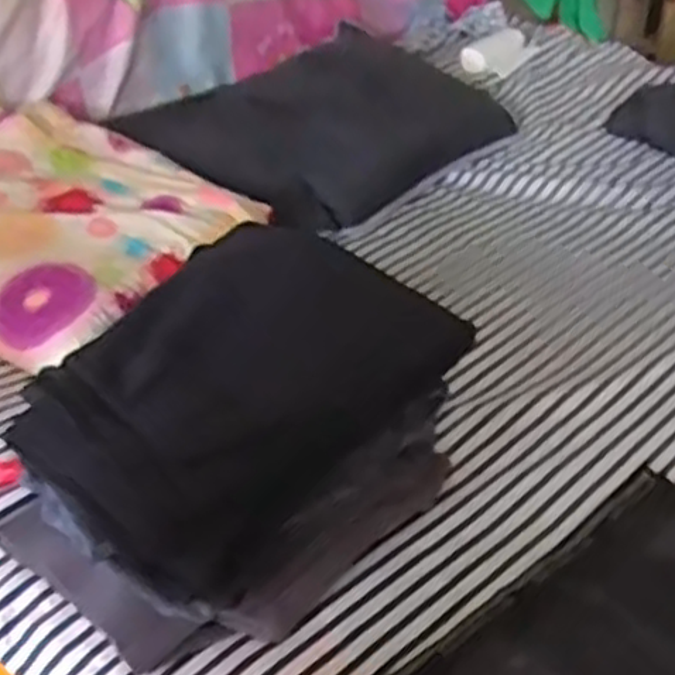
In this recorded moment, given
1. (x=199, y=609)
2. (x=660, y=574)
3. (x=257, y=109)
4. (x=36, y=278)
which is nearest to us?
(x=199, y=609)

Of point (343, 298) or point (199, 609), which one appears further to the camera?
point (343, 298)

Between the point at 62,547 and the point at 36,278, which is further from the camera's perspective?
the point at 36,278

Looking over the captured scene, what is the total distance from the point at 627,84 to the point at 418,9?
43.1 cm

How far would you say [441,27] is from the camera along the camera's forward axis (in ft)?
5.87

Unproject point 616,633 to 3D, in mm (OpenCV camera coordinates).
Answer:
(216, 229, 699)

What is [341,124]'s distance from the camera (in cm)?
138.0

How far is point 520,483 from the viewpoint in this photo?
0.90m

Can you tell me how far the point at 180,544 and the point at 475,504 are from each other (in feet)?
1.04

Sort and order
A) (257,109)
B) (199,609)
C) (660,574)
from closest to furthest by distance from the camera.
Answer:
(199,609), (660,574), (257,109)

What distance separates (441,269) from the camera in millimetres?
1223

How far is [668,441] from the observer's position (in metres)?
0.94

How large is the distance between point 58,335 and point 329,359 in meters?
0.37

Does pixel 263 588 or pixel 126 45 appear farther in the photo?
pixel 126 45

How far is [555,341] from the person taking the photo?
1.10 m

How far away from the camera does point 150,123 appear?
1308 mm

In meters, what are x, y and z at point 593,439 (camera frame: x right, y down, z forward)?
(0.268, 0.107, 0.952)

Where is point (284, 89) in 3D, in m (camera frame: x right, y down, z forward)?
(-0.079, -0.371, 1.385)

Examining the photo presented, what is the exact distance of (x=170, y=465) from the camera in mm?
698

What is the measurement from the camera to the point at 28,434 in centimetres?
72.4

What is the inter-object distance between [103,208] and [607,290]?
64.6cm

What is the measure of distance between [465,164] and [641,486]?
0.67 m

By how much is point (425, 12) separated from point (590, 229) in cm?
71.5
